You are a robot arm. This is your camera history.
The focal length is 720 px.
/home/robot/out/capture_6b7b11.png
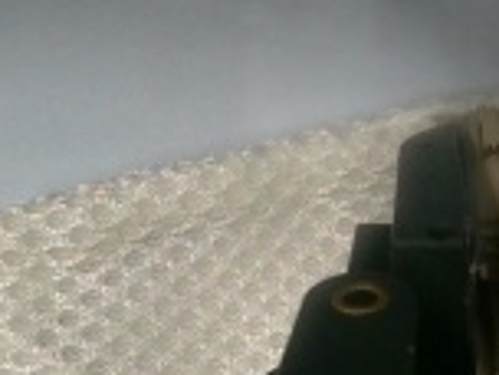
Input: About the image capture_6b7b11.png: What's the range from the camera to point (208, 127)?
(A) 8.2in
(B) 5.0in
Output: (B)
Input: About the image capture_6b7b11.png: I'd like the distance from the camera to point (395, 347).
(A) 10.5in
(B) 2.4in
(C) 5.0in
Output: (B)
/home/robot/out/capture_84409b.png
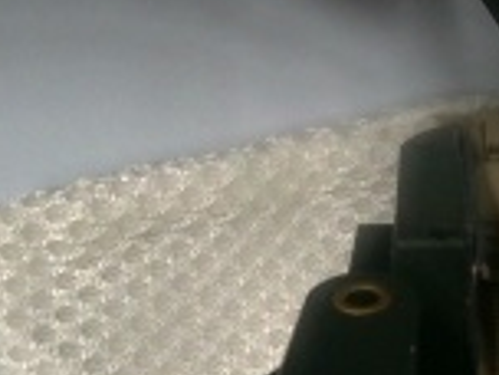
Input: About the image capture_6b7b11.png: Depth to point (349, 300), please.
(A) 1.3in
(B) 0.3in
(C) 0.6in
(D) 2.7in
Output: (D)
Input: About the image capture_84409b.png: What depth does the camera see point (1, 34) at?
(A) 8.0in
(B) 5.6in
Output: (B)
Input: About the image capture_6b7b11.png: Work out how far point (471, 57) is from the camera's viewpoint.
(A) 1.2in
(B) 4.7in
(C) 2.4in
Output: (B)
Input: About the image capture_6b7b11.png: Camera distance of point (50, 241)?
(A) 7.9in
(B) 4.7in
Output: (B)
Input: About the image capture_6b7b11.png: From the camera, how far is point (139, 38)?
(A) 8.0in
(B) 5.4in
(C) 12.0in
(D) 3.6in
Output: (B)
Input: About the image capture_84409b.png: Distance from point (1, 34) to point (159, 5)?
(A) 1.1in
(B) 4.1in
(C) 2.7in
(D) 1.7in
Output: (A)
